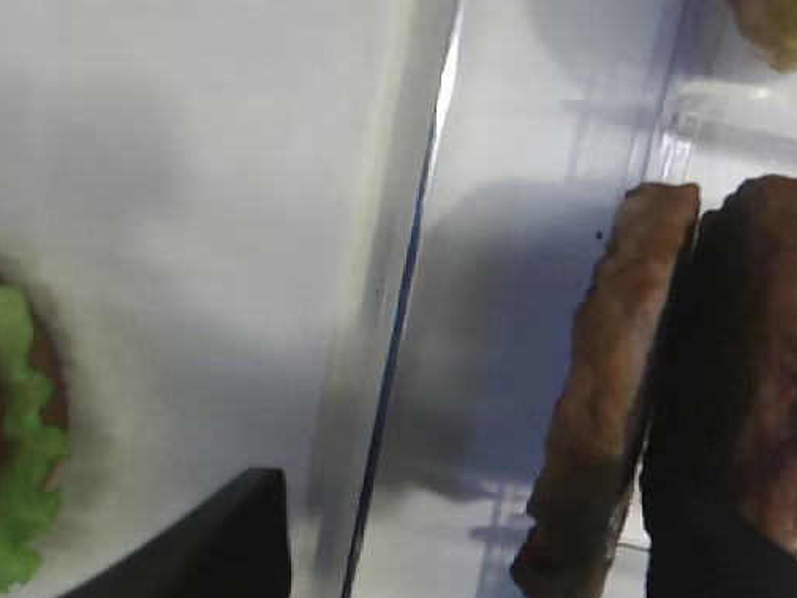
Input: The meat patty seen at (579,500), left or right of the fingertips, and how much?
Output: Right by 1.8 centimetres
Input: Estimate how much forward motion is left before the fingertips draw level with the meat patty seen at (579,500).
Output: 1.0 centimetres
